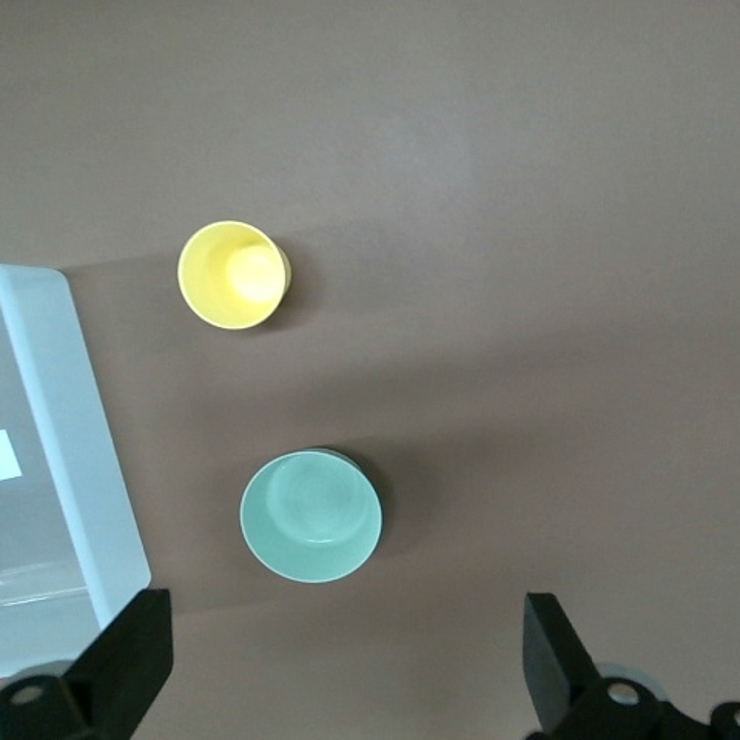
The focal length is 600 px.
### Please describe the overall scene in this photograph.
A yellow cup and a turquoise cup or bowl rest on a plain greyish-brown surface, each casting a soft shadow. Part of a translucent pale-blue container is visible at the left edge. Two black gripper jaws appear at the bottom corners of the frame.

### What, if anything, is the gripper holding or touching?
The gripper is not holding anything between its open jaws.

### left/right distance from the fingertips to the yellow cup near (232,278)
Around 0.123 m to the left.

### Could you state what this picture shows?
The picture shows a yellow cup, a turquoise cup or bowl and part of a translucent container on a plain surface, with black gripper jaws at the lower edge.

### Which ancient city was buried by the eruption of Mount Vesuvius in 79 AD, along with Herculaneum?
Pompeii

